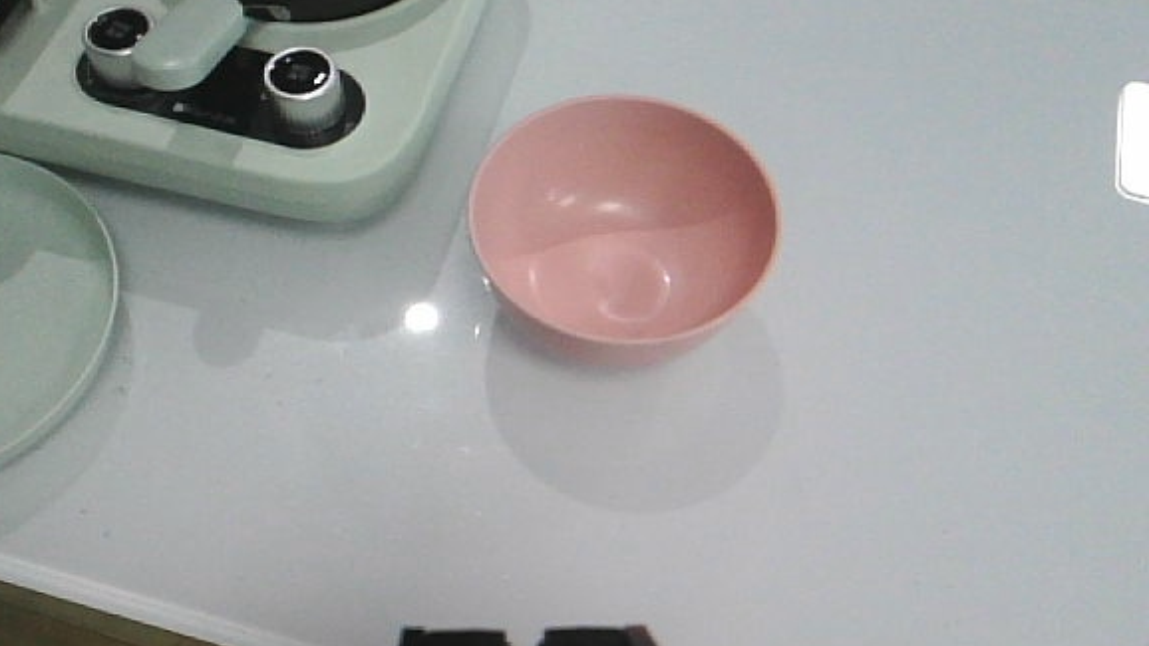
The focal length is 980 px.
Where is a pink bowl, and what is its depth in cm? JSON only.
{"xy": [625, 217], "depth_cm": 47.2}
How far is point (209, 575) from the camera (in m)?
0.407
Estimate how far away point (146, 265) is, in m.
0.475
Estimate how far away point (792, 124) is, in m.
0.520
